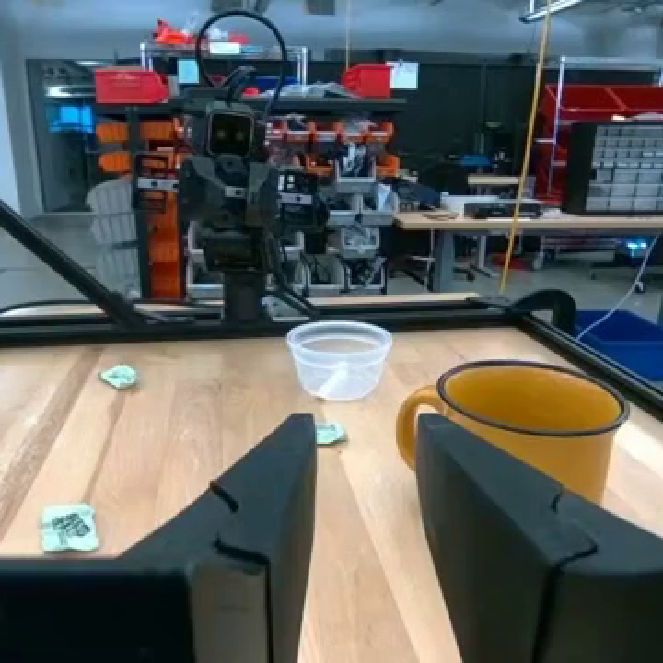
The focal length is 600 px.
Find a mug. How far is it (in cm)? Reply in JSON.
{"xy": [536, 407], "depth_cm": 41.0}
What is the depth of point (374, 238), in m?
2.368
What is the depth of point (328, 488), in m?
0.430
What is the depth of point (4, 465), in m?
0.456
